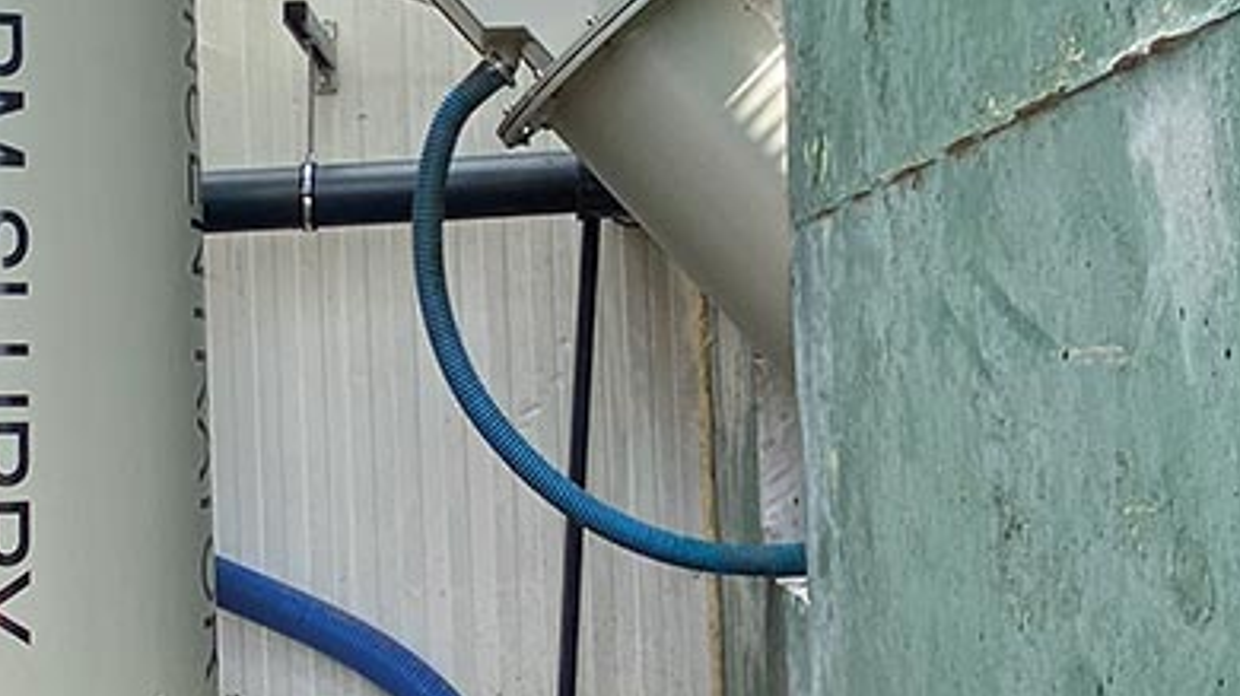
Input: What's the camera's distance to the dark pipe at (573, 605)? (in meters) Round it.
Output: Depth: 3.4 m.
Input: Please check if the teal corrugated hose at (488, 405)'s width goes beyond 0.039 m.
Output: Yes
Input: need distance the dark pipe at (573, 605) to the teal corrugated hose at (488, 405)
(in meters) Round it.
Output: Close to 0.6 m.
